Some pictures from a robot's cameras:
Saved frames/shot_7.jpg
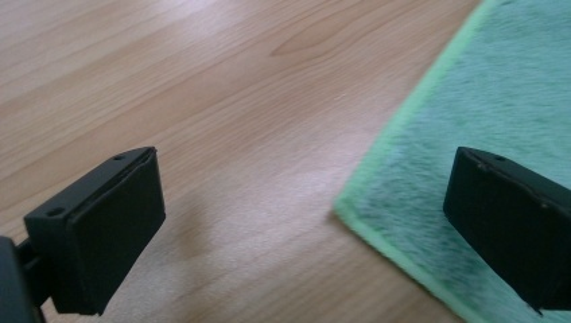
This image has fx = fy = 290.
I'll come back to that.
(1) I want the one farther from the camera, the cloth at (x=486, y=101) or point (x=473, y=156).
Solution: The cloth at (x=486, y=101)
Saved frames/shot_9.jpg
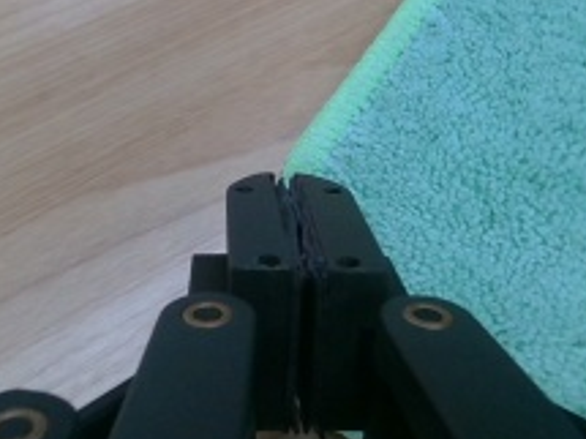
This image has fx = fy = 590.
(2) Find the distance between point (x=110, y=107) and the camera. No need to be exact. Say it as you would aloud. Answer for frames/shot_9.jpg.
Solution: Twelve centimetres
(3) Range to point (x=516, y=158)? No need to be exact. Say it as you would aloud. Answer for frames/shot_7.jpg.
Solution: Ten centimetres
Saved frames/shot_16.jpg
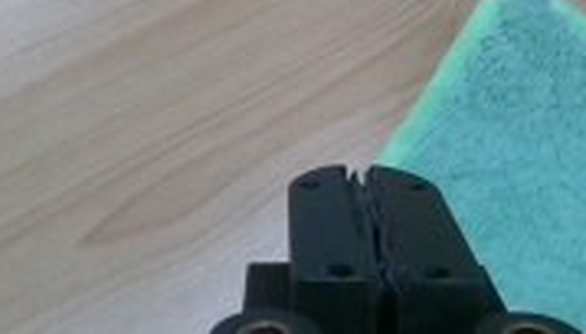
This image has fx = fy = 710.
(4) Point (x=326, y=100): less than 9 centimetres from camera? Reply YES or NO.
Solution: NO
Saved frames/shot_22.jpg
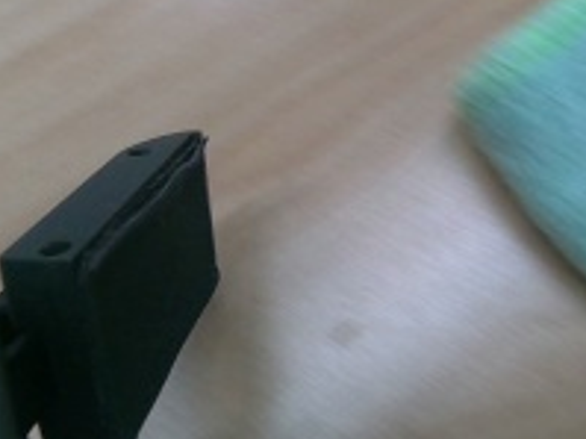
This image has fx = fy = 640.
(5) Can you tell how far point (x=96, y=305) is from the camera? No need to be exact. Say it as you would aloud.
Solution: Seven centimetres
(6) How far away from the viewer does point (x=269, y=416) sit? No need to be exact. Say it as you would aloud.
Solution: Ten centimetres
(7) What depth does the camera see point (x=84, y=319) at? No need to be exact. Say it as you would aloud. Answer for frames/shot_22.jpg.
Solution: Seven centimetres
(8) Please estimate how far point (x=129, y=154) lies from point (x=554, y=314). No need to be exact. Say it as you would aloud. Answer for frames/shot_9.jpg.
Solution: Nine centimetres
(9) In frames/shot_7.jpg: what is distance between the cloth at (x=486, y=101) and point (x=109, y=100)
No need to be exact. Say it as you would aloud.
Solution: Sixteen centimetres
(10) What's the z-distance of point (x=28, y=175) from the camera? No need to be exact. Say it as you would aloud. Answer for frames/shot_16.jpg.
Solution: Seventeen centimetres
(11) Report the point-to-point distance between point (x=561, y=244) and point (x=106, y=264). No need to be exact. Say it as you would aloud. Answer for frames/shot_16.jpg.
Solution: Twelve centimetres
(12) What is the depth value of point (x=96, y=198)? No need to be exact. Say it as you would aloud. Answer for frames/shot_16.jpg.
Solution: Seventeen centimetres
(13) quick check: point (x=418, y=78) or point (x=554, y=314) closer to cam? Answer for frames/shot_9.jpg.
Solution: Point (x=554, y=314)
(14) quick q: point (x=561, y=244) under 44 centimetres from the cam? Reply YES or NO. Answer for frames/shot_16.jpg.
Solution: YES
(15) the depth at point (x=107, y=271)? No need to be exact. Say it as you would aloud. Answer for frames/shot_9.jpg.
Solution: Eleven centimetres
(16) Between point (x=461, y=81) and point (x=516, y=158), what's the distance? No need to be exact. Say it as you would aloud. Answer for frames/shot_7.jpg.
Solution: Four centimetres
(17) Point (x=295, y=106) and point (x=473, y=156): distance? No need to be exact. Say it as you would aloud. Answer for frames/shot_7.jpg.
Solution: Seven centimetres
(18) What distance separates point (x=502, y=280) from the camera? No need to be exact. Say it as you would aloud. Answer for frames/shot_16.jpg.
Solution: Seventeen centimetres
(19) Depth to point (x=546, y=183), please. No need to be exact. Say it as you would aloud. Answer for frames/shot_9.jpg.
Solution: Twelve centimetres
